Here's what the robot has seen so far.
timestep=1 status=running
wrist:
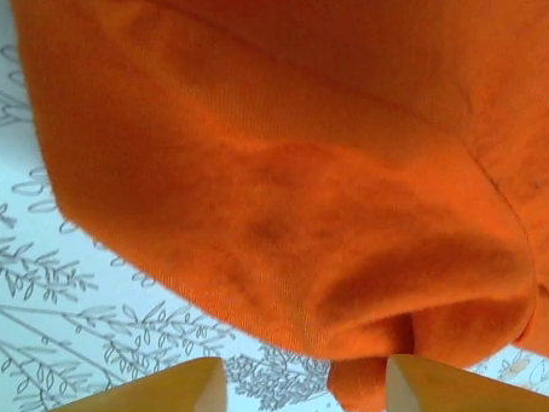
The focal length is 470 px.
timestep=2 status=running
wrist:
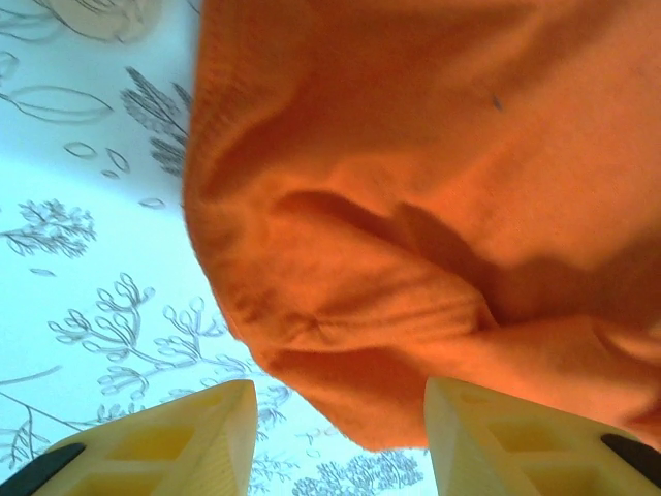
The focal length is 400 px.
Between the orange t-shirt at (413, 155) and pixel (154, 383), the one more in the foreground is the orange t-shirt at (413, 155).
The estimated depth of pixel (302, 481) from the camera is 20.3 cm.
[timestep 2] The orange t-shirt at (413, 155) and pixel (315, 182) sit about 2.8 cm from each other.
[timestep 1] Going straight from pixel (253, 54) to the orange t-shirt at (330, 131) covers 2.2 cm.
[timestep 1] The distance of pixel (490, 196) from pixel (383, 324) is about 4.5 cm.
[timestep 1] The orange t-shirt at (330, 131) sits 9.5 cm from the camera.
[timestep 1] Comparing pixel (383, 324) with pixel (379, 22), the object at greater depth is pixel (383, 324).
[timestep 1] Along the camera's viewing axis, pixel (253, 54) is 8.5 cm out.
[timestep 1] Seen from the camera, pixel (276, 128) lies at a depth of 9.3 cm.
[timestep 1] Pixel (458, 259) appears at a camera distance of 12.8 cm.
